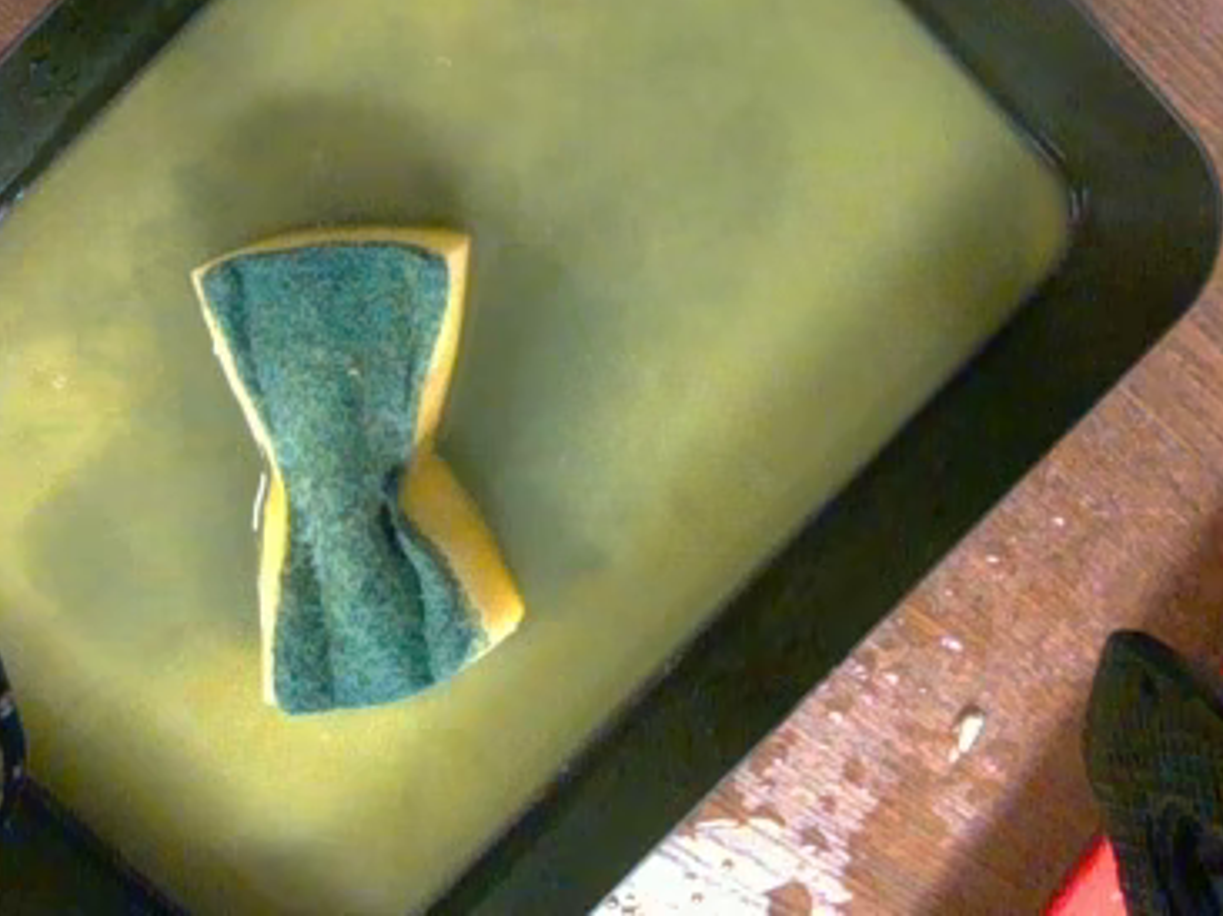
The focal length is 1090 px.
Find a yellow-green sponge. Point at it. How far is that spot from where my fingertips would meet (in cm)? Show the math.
Where the fingertips would meet: pixel (550, 702), depth ≈ 9.5 cm
Yellow-green sponge: pixel (352, 466), depth ≈ 20.8 cm
Ahead = object depth − fingertip depth = 20.8 − 9.5 = 11.3 cm
Right of the fingertips ≈ -3.9 cm
Down from the fingertips ≈ -0.5 cm
Total distance = √(ahead² + right² + down²) = √(11.3² + (-3.9)² + (-0.5)²) = 12.0 cm
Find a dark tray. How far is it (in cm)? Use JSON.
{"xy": [1094, 148], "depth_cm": 23.4}
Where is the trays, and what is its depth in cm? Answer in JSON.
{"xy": [833, 569], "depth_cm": 22.8}
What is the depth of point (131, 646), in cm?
23.4
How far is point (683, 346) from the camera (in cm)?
24.1
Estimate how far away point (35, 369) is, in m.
0.23
